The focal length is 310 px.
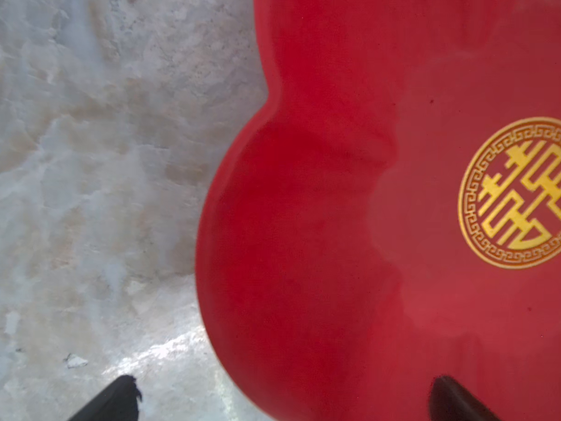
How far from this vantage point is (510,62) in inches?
4.69

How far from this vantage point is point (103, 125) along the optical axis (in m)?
0.12

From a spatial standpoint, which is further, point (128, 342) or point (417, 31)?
point (128, 342)

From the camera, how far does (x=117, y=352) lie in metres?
0.14

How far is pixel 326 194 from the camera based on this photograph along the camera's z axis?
0.12 m

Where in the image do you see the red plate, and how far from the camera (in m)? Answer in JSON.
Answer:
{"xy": [344, 179], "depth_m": 0.121}

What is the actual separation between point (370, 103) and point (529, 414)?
0.473ft

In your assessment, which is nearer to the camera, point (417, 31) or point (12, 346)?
point (417, 31)

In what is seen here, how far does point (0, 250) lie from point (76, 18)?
3.56 inches

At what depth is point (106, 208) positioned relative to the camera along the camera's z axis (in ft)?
0.42

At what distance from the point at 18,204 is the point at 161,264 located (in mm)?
58

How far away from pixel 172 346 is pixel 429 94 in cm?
14.7

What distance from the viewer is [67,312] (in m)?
0.14

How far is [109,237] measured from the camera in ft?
0.42

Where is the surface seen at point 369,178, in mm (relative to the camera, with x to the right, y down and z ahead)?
(36, -12, 124)

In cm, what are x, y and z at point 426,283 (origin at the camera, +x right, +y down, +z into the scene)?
(6.5, 3.1, 13.6)

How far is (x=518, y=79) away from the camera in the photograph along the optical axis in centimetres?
12.1

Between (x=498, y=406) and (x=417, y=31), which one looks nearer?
(x=417, y=31)
